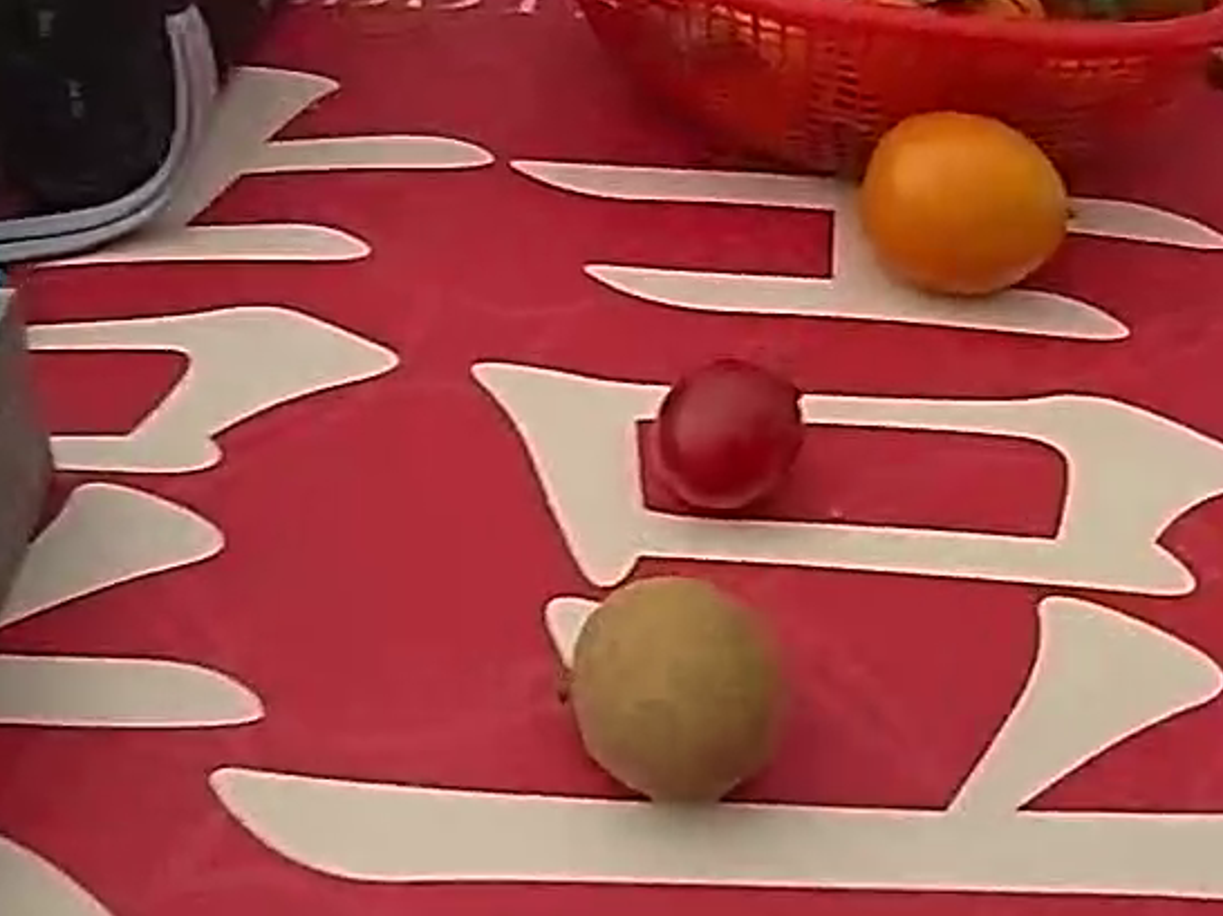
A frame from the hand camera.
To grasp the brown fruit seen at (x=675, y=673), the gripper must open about 26 millimeters.
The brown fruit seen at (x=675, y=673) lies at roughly 156 millimeters from the camera.
